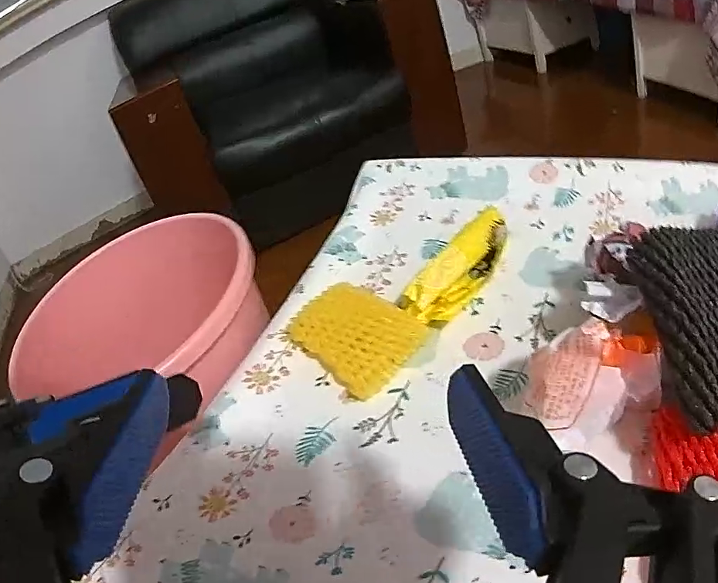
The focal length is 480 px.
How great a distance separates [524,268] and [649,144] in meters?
1.27

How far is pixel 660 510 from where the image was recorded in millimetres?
69

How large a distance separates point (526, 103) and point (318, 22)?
80.8 cm

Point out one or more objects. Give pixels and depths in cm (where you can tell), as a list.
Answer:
- yellow foam net (357, 337)
- pink bag (577, 376): 18.2 cm
- yellow wrapper (457, 268): 28.8 cm
- black foam net (709, 322)

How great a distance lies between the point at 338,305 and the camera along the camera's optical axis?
29.9 cm

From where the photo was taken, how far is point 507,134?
4.788 feet

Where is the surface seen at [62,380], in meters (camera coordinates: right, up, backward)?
(-0.261, -0.085, -0.362)

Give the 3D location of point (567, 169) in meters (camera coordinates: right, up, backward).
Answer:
(0.169, 0.094, -0.348)

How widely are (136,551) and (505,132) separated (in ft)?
5.09

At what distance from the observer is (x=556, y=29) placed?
67.21 inches

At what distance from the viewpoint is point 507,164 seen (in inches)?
14.73

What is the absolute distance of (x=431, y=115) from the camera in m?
1.26

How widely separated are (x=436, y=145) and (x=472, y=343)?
3.815 ft

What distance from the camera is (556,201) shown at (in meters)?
0.34

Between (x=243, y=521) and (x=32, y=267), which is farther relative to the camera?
(x=32, y=267)

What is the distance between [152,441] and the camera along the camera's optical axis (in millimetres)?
100

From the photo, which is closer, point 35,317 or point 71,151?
point 35,317

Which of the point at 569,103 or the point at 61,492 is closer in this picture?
the point at 61,492
